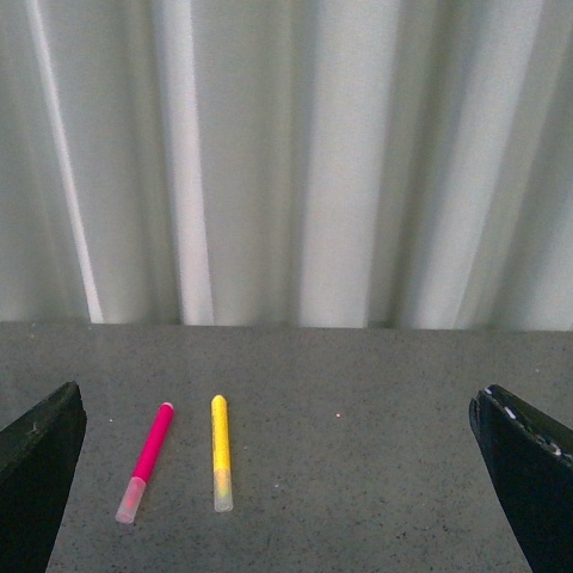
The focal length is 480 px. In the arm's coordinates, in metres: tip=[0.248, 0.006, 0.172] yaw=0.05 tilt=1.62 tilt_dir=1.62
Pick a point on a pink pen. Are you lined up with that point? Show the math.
Pink pen: at (131, 498)
Spot straight below the gripper: below the image
Error right in the image ≈ -0.104 m
Error up in the image ≈ 0.203 m
Image right, in the arm's axes = (cos(yaw), sin(yaw)) = (cos(0.05), sin(0.05)) = (0.999, 0.050)
Image up, in the arm's axes = (-sin(yaw), cos(yaw)) = (-0.050, 0.999)
Move = error right × image right + error up × image up = -0.104 × (0.999, 0.050) + 0.203 × (-0.050, 0.999) = (-0.114, 0.198) m
Target = tip + move = (0.248, 0.006) + (-0.114, 0.198) = (0.134, 0.204) m
Distance to move = √((-0.114)² + 0.198²) = 0.228 m
Lined up (within 0.02 m)? 0.228 ≥ 0.02, so no
